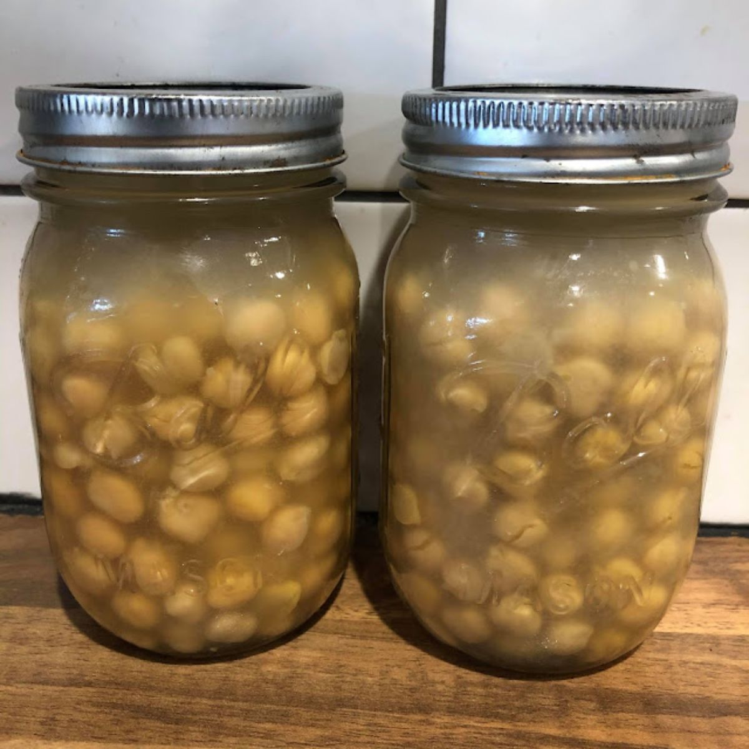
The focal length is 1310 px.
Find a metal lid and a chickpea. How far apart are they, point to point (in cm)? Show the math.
Metal lid: at (569, 132), depth: about 26.9 cm
Chickpea: at (591, 327), depth: about 28.5 cm
Difference in the image plane: about 4.0 cm
Depth difference = 28.5 - 26.9 = 1.6 cm
Total distance = sqrt(difference in the image plane^2 + depth difference^2) = sqrt(4.0^2 + 1.6^2) = 4.3 cm
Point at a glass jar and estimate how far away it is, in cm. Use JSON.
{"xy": [547, 375], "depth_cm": 28.9}
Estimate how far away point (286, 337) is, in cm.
29.8
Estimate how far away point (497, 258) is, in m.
0.292
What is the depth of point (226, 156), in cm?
27.8
